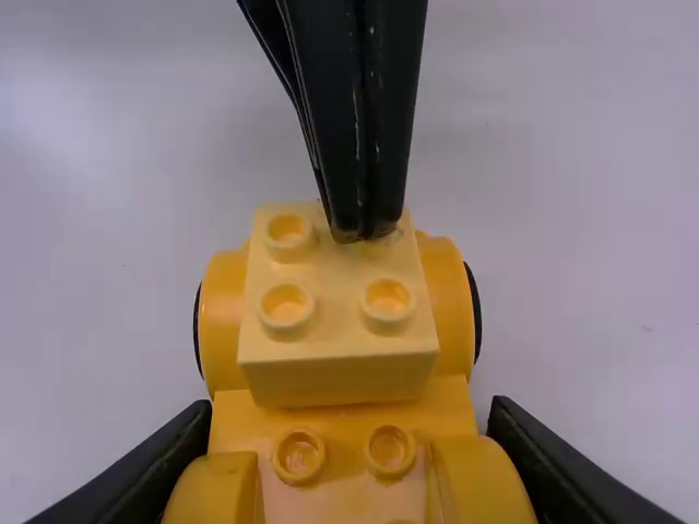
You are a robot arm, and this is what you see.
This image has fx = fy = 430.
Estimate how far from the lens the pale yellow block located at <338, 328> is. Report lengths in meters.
That's 0.070 meters.

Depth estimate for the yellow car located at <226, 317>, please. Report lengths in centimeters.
That's 8.3 centimeters.

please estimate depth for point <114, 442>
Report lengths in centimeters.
Approximately 10.0 centimeters.

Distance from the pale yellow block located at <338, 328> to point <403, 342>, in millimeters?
~11 millimeters

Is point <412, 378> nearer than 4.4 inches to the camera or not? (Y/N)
Y

